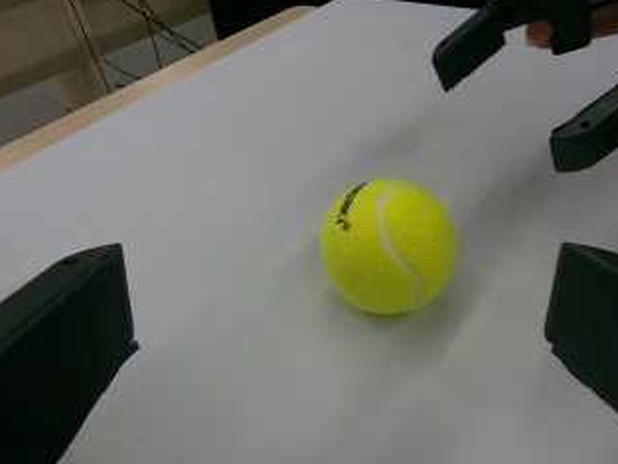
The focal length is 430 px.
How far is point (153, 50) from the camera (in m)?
1.305
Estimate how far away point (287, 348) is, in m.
0.222
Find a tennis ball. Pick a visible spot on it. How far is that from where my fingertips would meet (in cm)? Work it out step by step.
Where the fingertips would meet: at (340, 255), depth ≈ 11.4 cm
Tennis ball: at (386, 239), depth ≈ 18.8 cm
Forward = object depth − fingertip depth = 18.8 − 11.4 = 7.4 cm
Right of the fingertips ≈ 2.6 cm
Down from the fingertips ≈ -0.2 cm
Straight-line distance = √(forward² + right² + down²) = √(7.4² + 2.6² + (-0.2)²) = 7.8 cm
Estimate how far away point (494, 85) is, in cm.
41.9
